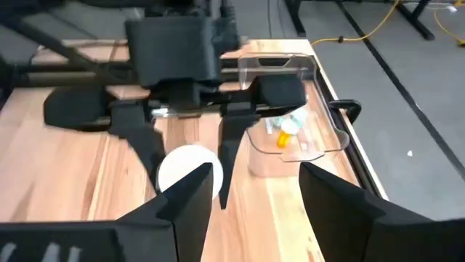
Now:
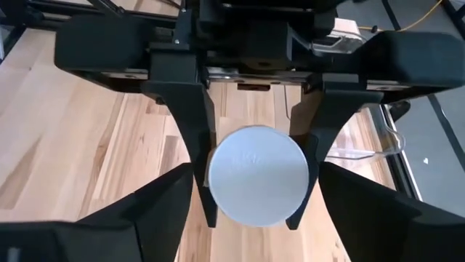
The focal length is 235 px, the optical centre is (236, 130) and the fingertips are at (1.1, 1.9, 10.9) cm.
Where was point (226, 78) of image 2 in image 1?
[166, 115]
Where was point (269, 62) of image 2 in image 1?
[185, 105]
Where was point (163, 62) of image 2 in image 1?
[120, 113]
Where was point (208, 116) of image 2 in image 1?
[154, 143]
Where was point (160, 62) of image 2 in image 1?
[118, 113]
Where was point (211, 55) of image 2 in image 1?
[151, 103]
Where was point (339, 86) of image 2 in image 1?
[236, 113]
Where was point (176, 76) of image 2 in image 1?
[129, 120]
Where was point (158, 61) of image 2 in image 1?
[116, 113]
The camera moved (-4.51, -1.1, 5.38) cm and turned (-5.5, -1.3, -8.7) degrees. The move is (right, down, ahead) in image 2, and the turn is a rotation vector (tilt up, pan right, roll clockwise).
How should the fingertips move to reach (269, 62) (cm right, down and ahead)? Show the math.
In image 1: (185, 105)
Lens distortion: small
With the camera's turn undone = (185, 105) rotated by (5.5, 1.3, 8.7) degrees = (196, 75)
Parallax in x = 196 - 269 = -73 px
Pixels from centre = 196 - 236 = -40 px
Depth = (focal length * move right - pixels from centre * move ahead) / parallax = (235 * (-4.51) - (-40) * 5.38) / (-73) = (-1059.85 - (-215.2)) / (-73) = -844.65 / (-73) = 11.6 cm
Right of the camera = (x - centre x) * depth / focal length = (269 - 236) * 11.6 / 235 = 1.6 cm
Down from the camera = (y - centre y) * depth / focal length = (62 - 130) * 11.6 / 235 = -3.4 cm
From the fingertips = (right, down, depth) - fingertips = (1.6, -3.4, 11.6) - (1.1, 1.9, 10.9) = (0.5, -5.3, 0.7) cm
If I closed now, would that point be between the fingertips? no
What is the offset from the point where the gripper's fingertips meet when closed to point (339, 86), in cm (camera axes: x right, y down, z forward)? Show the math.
In image 1: (236, 113)
Lens distortion: small
With the camera's turn undone = (236, 113) rotated by (5.5, 1.3, 8.7) degrees = (246, 91)
Parallax in x = 246 - 339 = -93 px
Pixels from centre = 246 - 236 = 10 px
Depth = (focal length * move right - pixels from centre * move ahead) / parallax = (235 * (-4.51) - 10 * 5.38) / (-93) = (-1059.85 - 53.8) / (-93) = -1113.65 / (-93) = 12.0 cm
Right of the camera = (x - centre x) * depth / focal length = (339 - 236) * 12.0 / 235 = 5.3 cm
Down from the camera = (y - centre y) * depth / focal length = (86 - 130) * 12.0 / 235 = -2.2 cm
From the fingertips = (right, down, depth) - fingertips = (5.3, -2.2, 12.0) - (1.1, 1.9, 10.9) = (4.2, -4.1, 1.1) cm
If I closed now, would that point be between the fingertips? no
